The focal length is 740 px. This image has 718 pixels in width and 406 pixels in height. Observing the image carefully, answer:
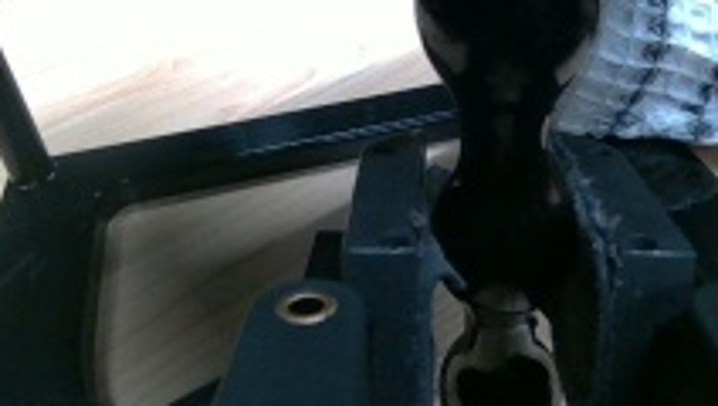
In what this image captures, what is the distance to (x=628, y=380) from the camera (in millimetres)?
78

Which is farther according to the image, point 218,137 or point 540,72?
point 218,137

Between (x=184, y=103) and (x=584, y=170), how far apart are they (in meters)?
0.297

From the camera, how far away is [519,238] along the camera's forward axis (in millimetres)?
85

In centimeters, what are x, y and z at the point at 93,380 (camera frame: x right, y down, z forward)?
(-8.2, 5.5, 23.7)

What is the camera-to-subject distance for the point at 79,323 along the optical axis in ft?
0.807

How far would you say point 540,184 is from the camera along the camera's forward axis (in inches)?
3.32

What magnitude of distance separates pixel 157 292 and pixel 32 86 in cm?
18.3

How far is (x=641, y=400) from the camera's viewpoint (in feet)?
0.258

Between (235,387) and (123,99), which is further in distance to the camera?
(123,99)

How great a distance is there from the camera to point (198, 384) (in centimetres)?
23.6

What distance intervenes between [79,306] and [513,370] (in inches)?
7.64

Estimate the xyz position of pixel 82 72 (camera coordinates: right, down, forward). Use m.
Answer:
(-0.146, -0.070, 0.397)

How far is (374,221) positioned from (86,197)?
23.7 cm

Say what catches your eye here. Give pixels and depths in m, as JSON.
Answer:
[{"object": "cloth", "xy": [662, 42], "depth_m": 0.280}]

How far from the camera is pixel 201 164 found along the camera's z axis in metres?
0.308

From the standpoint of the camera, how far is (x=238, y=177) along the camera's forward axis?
0.312 metres

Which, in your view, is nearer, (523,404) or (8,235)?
(523,404)
